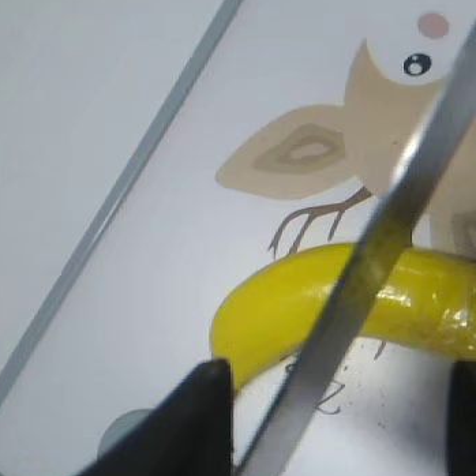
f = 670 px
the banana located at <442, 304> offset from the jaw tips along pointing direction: 10.9 cm
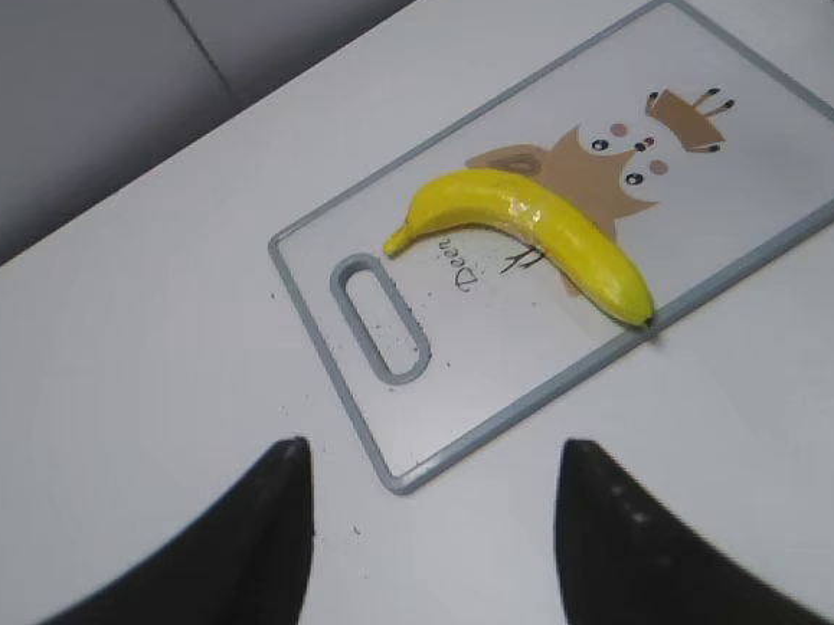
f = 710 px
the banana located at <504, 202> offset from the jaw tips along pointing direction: 35.9 cm
